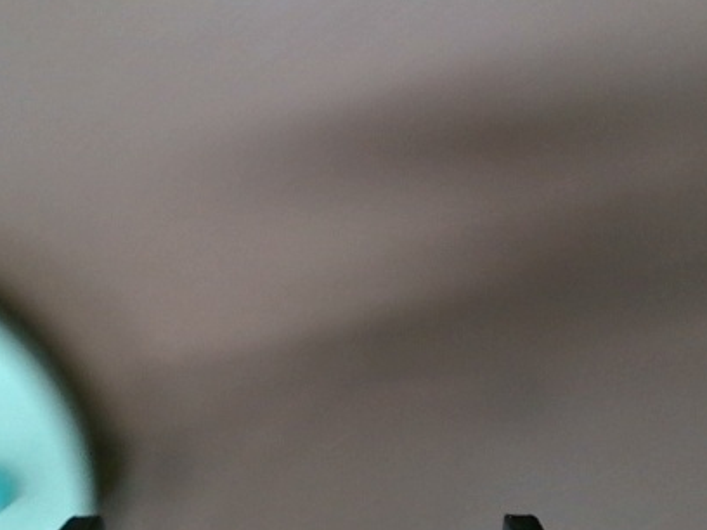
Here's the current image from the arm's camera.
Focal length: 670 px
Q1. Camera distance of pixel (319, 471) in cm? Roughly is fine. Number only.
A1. 28

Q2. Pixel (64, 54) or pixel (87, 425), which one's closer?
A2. pixel (64, 54)

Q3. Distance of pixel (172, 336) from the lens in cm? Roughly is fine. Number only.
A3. 26

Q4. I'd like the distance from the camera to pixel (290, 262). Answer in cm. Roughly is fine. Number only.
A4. 25

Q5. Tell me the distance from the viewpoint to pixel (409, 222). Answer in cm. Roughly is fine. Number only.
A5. 24

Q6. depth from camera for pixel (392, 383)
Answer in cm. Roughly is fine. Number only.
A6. 26

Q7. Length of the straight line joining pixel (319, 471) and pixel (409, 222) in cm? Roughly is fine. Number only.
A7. 11

